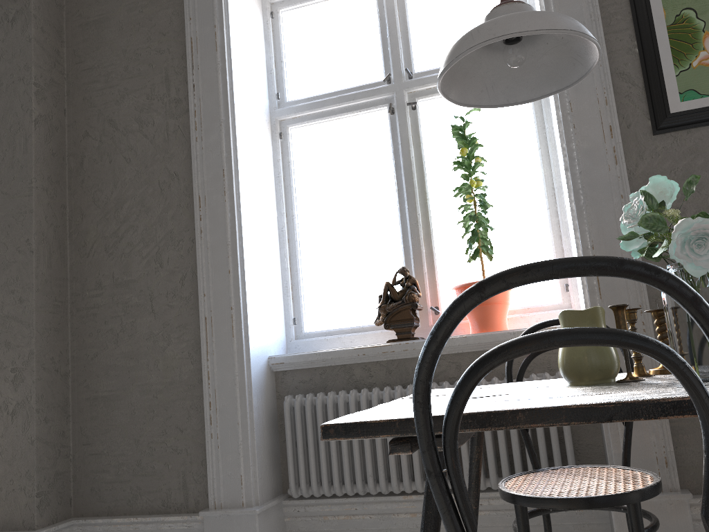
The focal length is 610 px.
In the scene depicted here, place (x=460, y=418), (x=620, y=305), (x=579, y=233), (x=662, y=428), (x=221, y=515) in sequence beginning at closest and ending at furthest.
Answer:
(x=460, y=418) < (x=620, y=305) < (x=662, y=428) < (x=579, y=233) < (x=221, y=515)

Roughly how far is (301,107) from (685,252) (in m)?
2.33

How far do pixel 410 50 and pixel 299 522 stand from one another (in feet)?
7.27

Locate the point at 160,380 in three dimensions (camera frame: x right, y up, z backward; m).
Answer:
(-0.95, -0.50, -2.66)

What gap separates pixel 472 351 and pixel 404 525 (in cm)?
75

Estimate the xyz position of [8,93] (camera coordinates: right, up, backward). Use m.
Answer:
(-1.73, 0.80, -2.85)

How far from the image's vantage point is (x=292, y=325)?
293 cm

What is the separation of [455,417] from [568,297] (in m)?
1.96

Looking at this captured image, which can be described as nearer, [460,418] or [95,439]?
[460,418]

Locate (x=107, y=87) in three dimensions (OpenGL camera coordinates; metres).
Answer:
(-1.31, 0.86, -2.94)

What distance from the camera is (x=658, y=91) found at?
2224 mm

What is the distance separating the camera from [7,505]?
8.39 ft

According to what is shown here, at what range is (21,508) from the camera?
8.32ft

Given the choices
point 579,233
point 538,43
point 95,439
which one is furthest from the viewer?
point 95,439

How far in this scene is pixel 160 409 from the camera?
2.64 metres

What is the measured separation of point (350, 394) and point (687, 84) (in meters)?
1.73

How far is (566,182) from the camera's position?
229 centimetres

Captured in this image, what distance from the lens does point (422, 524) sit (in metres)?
1.09

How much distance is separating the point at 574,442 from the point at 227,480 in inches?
54.6

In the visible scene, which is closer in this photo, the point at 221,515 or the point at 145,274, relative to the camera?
the point at 221,515

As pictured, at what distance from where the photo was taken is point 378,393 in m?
2.52

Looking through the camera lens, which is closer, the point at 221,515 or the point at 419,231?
the point at 221,515

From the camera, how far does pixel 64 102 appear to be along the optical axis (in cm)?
300
